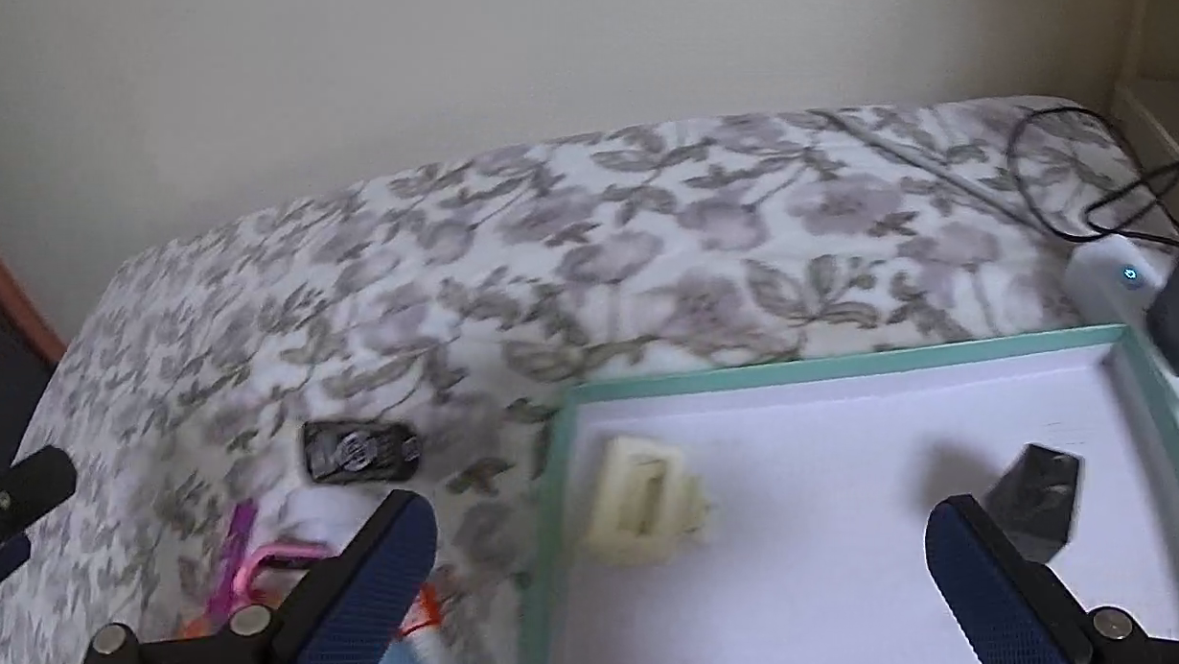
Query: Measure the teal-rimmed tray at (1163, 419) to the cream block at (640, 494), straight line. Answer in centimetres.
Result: 25.4
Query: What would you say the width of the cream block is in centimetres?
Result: 4.8
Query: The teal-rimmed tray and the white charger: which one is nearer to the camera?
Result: teal-rimmed tray
